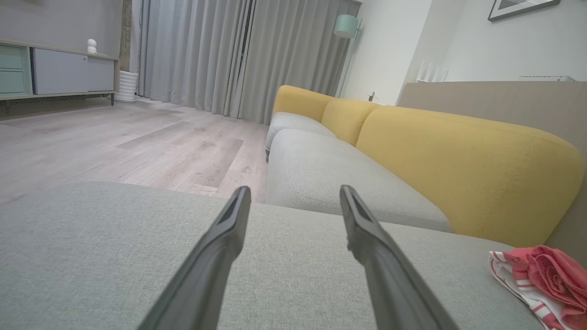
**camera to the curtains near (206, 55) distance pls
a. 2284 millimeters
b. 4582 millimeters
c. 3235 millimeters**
c. 3235 millimeters

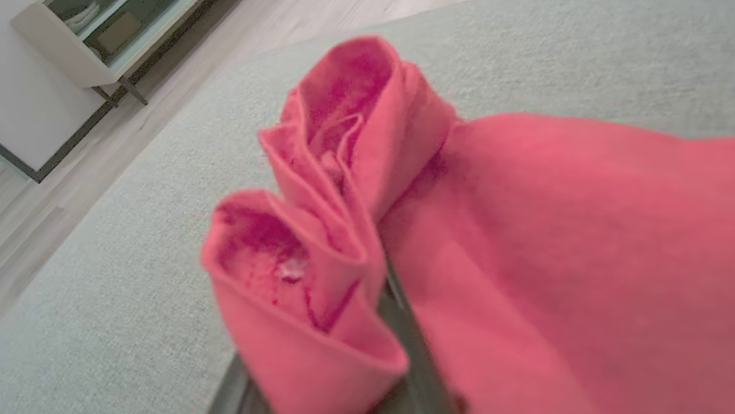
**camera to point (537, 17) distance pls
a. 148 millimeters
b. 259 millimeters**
b. 259 millimeters

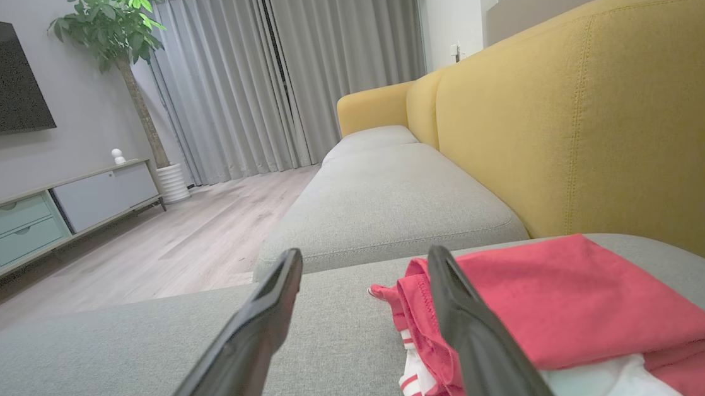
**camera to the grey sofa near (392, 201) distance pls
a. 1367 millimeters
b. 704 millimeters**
b. 704 millimeters

